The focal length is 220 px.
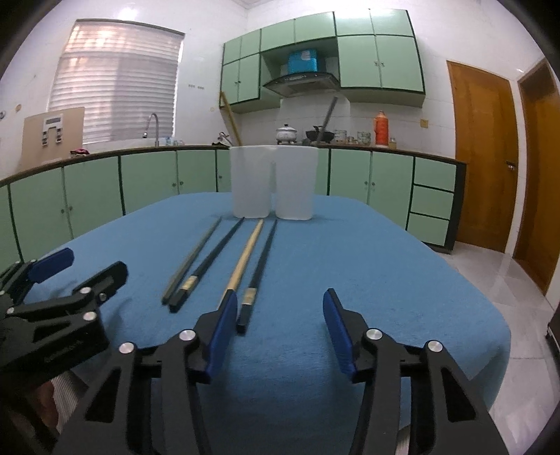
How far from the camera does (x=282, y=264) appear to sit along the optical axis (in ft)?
0.69

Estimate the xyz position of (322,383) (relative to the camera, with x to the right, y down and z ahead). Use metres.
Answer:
(0.021, 0.072, 0.088)

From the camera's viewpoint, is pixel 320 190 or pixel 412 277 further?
pixel 320 190

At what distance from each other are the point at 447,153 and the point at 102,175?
3004mm

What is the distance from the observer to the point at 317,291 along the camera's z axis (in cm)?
16.7

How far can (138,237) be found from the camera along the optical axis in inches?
10.91

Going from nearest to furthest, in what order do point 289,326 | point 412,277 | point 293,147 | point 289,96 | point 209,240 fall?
point 289,326
point 412,277
point 209,240
point 293,147
point 289,96

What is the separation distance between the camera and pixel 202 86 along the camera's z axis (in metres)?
2.02

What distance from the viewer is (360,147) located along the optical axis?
5.272 feet

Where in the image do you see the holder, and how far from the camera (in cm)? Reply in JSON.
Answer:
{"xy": [252, 182], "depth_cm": 34.9}

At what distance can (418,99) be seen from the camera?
4.501ft

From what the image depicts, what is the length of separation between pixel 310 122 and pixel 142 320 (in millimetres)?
2635

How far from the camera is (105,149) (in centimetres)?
131.4

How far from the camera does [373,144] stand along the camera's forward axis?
5.396 ft

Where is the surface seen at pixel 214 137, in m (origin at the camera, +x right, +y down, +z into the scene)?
(-0.835, -1.283, 2.431)

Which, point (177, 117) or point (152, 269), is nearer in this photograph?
point (152, 269)

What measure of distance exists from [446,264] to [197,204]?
1.705ft

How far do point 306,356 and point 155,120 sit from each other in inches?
88.45
